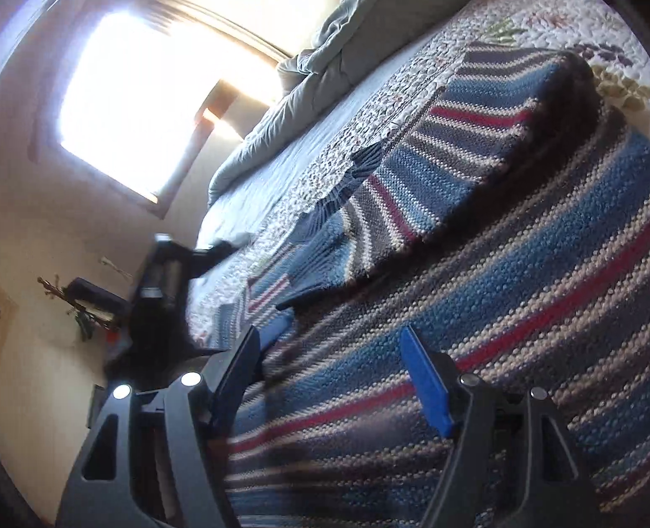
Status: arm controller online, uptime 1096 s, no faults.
In this picture, how far from the camera is the folded sleeve at (453,159)? 178mm
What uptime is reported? The reported uptime is 1096 s.
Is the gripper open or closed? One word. Open
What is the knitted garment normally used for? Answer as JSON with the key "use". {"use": "wearing to keep warm"}
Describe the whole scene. A striped knitted sweater in blue, red, cream and dark tones lies on a bed with a patterned cover and grey-blue bedding. Dark gripper parts are in the foreground, one with a blue tip over the sweater. Behind them, a bright window lights a pale-walled room.
